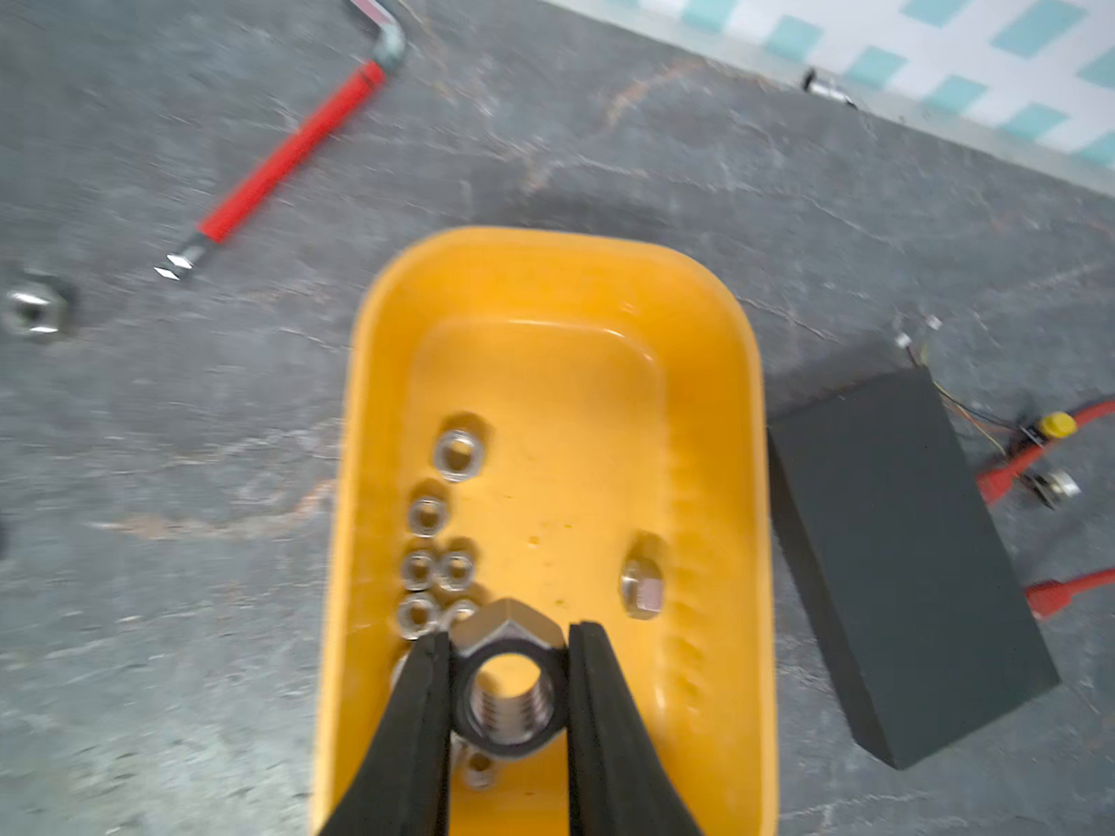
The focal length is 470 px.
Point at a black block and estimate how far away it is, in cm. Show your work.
Pixel: (895, 551)
Endpoints: (803, 606), (995, 529)
Apparent size = sqrt((995 - 803)**2 + (606 - 529)**2) = 207 px
True size ~ 10.6 cm
Distance from the camera = focal length * true size / apparent size = 470 * 10.6 / 207 = 24.1 cm
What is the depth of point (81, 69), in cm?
25.3
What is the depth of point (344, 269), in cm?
25.2
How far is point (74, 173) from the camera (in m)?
0.245
